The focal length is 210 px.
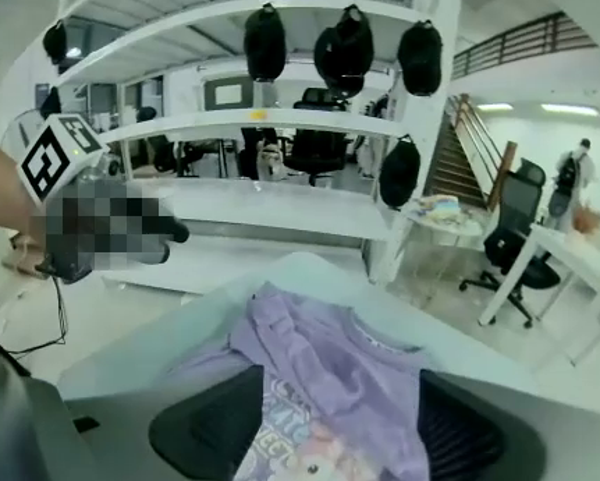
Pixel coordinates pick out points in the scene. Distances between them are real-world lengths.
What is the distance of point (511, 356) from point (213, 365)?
161.2cm

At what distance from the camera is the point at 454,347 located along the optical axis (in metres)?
0.283

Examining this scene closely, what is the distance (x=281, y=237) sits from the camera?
5.419 feet

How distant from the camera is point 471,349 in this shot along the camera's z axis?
273 millimetres

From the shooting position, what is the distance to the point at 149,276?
1283 mm

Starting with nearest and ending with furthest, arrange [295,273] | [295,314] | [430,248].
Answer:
[295,314]
[295,273]
[430,248]

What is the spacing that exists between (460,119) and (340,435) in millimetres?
6021

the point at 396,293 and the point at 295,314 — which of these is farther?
the point at 396,293

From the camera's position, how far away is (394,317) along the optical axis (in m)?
0.363

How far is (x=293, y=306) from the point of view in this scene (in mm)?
385

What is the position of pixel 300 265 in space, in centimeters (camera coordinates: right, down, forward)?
(-0.1, 6.1, 51.8)

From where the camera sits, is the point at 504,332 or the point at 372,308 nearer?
the point at 372,308

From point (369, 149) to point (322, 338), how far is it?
13.186 feet

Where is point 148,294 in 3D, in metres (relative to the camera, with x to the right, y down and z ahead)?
(-1.044, 0.333, 1.288)

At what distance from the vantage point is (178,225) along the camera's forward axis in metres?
0.260

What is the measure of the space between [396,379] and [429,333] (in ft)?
0.421

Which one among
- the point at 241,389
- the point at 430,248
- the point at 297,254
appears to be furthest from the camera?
the point at 430,248

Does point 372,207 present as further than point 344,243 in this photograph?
No

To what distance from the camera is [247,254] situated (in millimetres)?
1492

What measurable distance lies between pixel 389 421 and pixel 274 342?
206 mm

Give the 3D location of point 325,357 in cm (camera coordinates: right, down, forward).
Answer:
(3.5, 18.1, 29.4)

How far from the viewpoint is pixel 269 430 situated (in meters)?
0.196

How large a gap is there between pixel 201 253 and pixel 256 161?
4.289 feet
